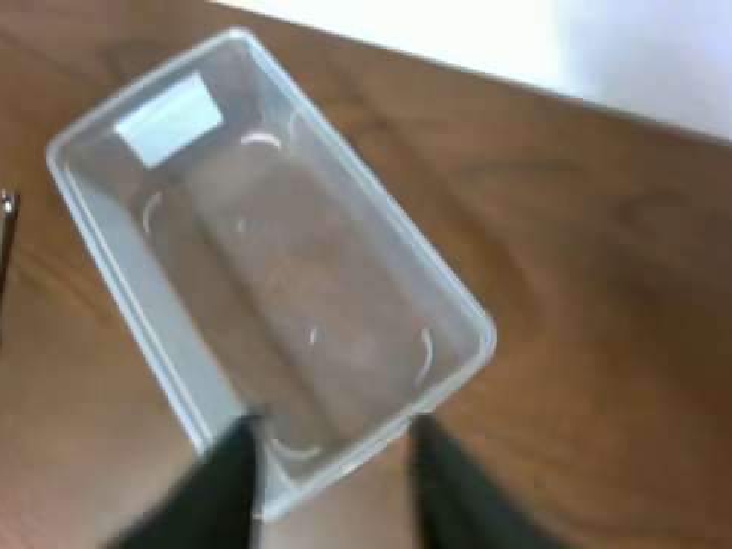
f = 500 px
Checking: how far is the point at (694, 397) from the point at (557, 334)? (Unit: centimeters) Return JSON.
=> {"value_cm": 10.1}
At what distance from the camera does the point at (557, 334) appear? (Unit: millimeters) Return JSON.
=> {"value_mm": 388}
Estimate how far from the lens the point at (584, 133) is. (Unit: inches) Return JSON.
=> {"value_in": 17.3}
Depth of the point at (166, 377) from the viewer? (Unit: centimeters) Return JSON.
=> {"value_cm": 29.5}
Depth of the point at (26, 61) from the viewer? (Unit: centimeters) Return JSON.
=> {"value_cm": 51.5}
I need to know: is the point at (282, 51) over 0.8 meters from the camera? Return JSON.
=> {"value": false}
